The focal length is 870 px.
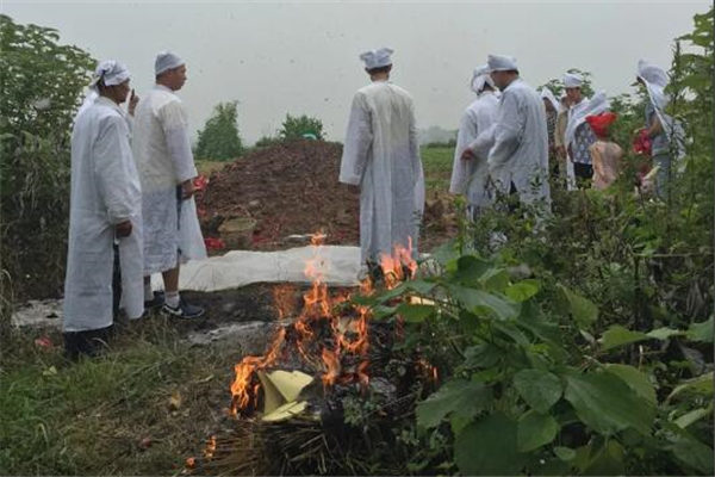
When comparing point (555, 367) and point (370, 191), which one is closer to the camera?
point (555, 367)

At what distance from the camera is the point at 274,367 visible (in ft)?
10.7

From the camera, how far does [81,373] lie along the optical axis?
13.9 ft

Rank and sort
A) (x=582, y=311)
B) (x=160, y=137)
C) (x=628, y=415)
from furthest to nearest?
1. (x=160, y=137)
2. (x=582, y=311)
3. (x=628, y=415)

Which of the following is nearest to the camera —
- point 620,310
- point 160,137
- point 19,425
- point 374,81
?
point 620,310

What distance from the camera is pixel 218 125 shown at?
2009 cm

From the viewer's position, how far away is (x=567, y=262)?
296 cm

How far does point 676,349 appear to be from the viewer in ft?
7.77

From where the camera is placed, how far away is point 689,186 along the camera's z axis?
8.11 ft

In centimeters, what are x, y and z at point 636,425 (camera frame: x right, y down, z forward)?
(56, 37, 173)

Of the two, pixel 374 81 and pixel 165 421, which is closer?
pixel 165 421

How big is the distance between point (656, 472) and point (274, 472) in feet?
4.48

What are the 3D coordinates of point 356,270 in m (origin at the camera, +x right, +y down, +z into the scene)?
(0.00, 0.26, 7.22)

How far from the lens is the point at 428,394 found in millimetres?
2805

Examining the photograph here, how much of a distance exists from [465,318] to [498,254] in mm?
947

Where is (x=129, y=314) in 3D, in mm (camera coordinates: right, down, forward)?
(-1372, 455, 5203)

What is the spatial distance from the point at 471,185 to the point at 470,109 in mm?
711

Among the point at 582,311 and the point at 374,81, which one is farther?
the point at 374,81

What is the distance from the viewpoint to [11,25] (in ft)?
20.6

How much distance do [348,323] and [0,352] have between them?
245 centimetres

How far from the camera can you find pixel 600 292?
2.71 metres

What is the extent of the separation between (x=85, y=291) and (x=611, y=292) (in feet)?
10.9

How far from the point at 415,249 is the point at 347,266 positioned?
0.67 metres
